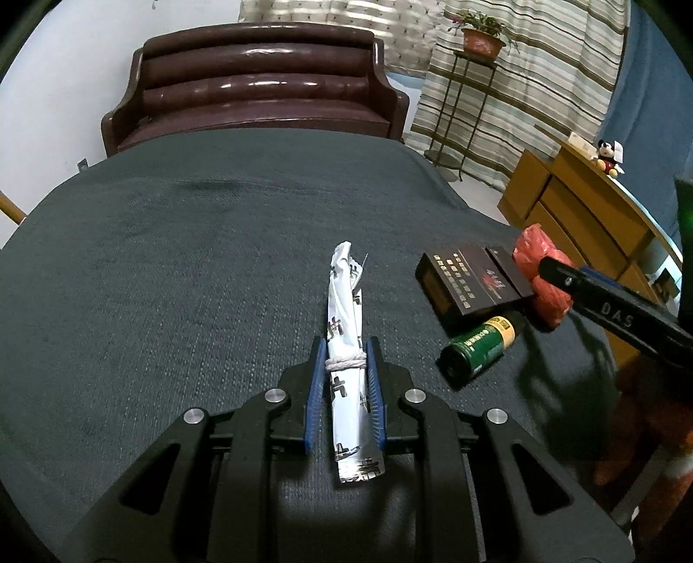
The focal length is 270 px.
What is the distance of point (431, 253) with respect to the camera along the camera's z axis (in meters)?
0.18

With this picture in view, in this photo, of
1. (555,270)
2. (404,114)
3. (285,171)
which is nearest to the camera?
(555,270)

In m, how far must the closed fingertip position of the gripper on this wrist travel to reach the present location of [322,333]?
0.03

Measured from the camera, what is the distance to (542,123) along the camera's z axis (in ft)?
4.06

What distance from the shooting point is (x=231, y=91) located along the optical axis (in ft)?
4.32

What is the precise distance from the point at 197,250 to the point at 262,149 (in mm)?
222

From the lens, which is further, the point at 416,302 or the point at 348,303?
the point at 416,302

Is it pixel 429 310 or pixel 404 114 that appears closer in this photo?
pixel 429 310

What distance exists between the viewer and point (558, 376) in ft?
0.49

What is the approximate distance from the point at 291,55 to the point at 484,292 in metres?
2.02

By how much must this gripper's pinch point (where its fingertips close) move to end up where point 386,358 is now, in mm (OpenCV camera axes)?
(22, 9, 16)

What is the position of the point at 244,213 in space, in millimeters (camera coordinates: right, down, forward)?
(-88, -57, 210)

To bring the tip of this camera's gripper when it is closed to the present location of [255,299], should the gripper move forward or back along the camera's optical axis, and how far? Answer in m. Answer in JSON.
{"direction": "forward", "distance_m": 0.029}

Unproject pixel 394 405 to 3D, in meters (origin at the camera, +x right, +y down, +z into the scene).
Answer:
(0.015, 0.039, 0.077)

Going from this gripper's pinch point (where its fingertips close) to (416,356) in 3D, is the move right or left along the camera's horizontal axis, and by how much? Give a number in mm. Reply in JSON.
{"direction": "right", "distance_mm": 41}

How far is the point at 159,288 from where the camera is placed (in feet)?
0.49

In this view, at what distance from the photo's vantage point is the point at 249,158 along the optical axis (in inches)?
12.05

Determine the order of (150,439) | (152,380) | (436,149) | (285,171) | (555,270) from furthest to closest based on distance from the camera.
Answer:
(436,149)
(285,171)
(555,270)
(152,380)
(150,439)

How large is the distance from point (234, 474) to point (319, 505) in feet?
0.24

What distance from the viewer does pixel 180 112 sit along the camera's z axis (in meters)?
1.22

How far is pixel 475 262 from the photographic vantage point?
0.18m

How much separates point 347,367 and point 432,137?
209.2 centimetres

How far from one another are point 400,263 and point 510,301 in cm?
8.7

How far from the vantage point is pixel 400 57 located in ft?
4.98

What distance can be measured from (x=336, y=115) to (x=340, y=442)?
1655 millimetres

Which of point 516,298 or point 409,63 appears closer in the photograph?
point 516,298

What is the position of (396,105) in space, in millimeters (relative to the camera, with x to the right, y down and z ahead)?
(290, -1059, 1356)
